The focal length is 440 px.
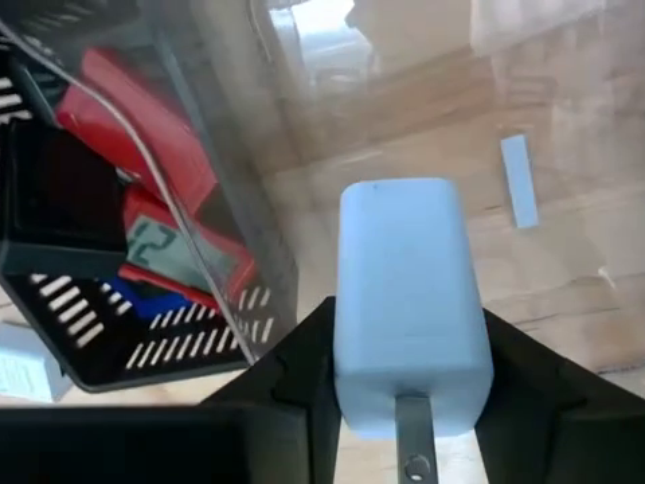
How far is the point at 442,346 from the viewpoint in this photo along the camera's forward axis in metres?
0.074

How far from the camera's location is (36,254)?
145 mm

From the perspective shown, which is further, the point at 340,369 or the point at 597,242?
the point at 597,242

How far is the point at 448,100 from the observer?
0.172 m

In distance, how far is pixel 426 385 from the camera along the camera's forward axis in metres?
0.074

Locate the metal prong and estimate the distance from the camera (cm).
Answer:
(414, 424), 7.3 cm

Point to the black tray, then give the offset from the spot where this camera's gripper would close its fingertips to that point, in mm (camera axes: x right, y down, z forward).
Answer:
(94, 338), offset (-127, 26, 106)

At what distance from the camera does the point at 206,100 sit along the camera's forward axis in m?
0.184

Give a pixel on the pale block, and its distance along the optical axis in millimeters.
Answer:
[409,270], 83 millimeters

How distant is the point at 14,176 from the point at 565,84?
0.652 feet

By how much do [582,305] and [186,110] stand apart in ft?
0.637

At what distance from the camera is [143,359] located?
208mm

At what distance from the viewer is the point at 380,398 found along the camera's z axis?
0.252 feet

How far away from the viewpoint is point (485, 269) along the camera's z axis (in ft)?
0.653

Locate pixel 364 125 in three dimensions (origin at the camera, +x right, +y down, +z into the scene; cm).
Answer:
(1.8, -4.9, 18.3)

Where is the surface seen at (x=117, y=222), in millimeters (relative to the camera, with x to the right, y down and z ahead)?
(-74, -7, 166)

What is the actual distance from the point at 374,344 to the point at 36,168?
143 mm

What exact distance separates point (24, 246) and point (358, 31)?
13.6 cm

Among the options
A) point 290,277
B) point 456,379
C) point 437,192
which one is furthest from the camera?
point 290,277

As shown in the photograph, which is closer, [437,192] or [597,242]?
[437,192]
